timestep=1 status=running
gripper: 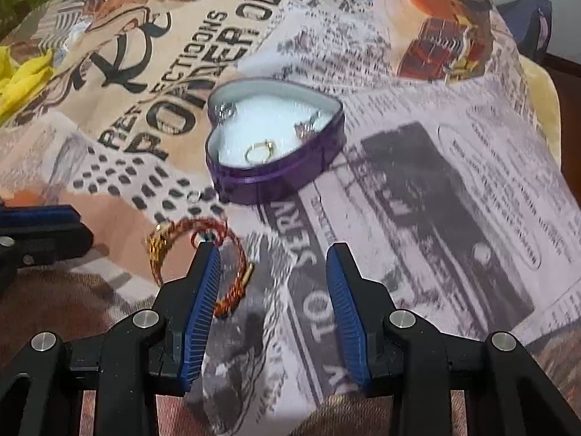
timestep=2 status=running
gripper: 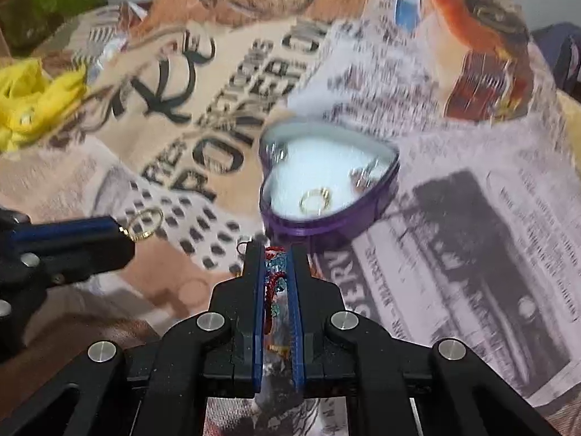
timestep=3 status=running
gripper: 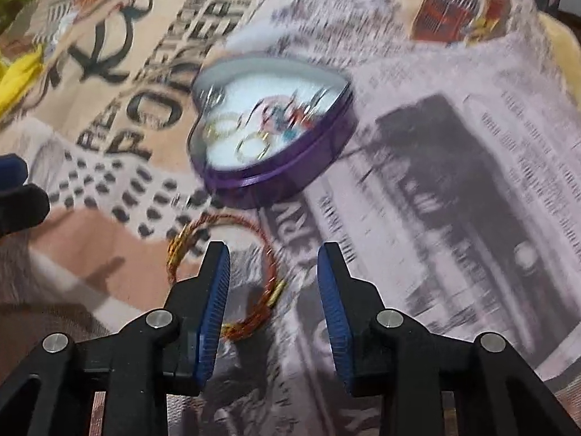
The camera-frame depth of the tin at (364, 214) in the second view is 21.0 cm.
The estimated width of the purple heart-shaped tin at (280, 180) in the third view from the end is 9.1 cm.
